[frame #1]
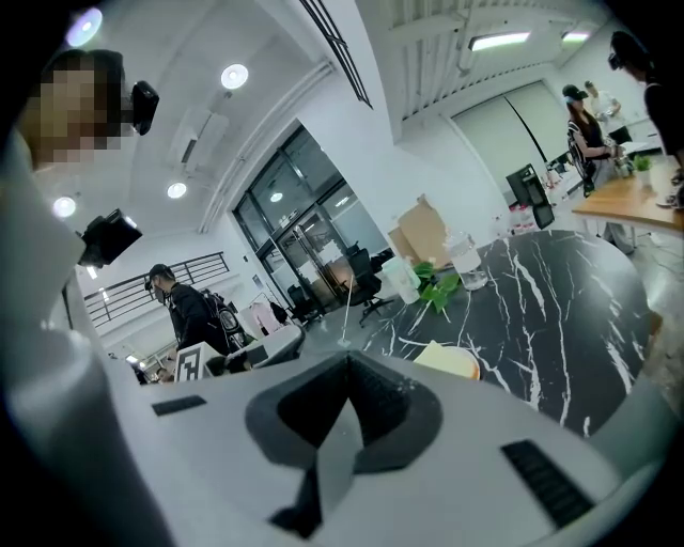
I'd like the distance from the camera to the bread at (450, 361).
The bread at (450, 361) sits 27 cm from the camera.

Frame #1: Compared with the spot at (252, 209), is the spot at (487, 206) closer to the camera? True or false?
true

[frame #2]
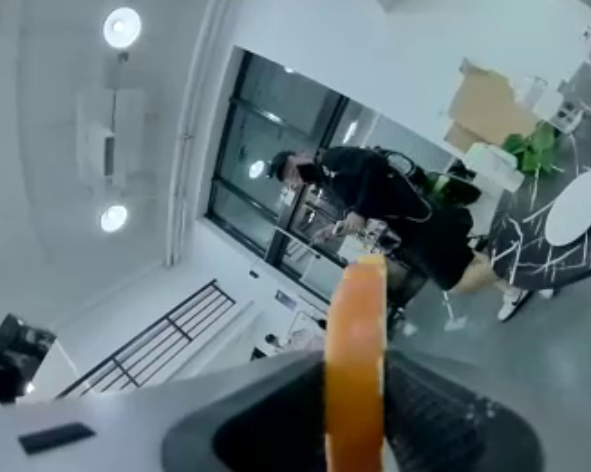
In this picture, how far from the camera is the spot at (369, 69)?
From the viewpoint of this photo, the spot at (369, 69) is 304 cm away.

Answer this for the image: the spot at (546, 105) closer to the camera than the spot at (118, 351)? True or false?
true

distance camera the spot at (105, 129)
The camera sees the spot at (105, 129) at a depth of 353 cm.

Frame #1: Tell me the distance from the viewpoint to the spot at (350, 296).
From the look of it, the spot at (350, 296) is 251 cm from the camera.

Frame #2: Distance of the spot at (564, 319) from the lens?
The estimated depth of the spot at (564, 319) from the camera is 92 cm.

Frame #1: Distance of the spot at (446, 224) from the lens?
From where the picture was taken, the spot at (446, 224) is about 268 cm away.

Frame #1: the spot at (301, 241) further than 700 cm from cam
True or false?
false

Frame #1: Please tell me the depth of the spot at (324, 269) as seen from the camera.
The spot at (324, 269) sits 415 cm from the camera.

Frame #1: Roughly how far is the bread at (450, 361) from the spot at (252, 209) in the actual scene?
Measured point to point, the bread at (450, 361) and the spot at (252, 209) are 567 cm apart.

